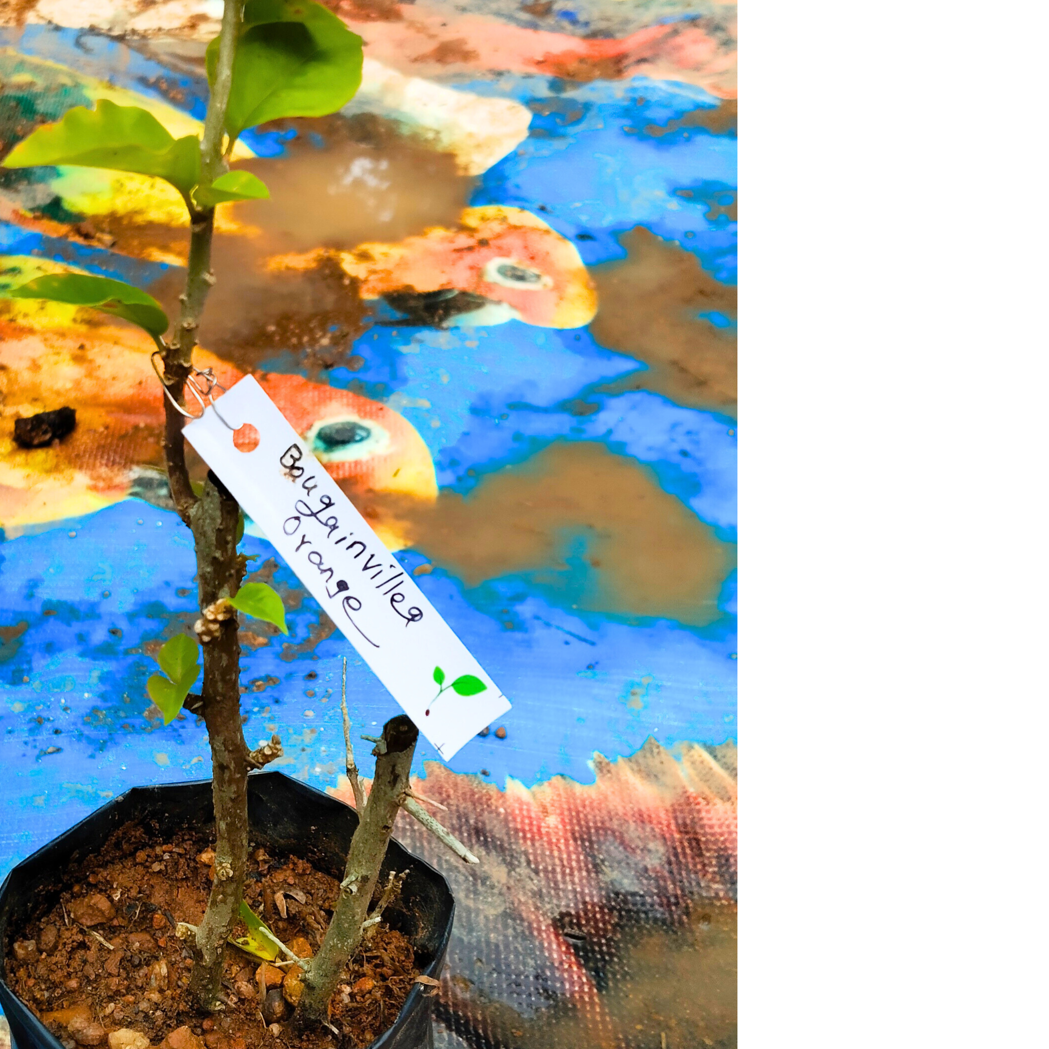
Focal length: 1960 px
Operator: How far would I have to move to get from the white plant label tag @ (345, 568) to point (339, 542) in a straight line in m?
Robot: 0.009 meters
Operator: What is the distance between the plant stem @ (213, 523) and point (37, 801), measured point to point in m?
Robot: 0.330 meters
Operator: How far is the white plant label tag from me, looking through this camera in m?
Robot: 0.685 meters
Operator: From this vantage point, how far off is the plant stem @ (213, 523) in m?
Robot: 0.687 meters
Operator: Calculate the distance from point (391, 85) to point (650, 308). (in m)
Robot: 0.326 meters
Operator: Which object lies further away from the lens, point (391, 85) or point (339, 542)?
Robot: point (391, 85)
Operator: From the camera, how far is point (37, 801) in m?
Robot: 0.958 meters
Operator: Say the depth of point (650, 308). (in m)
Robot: 1.263 meters
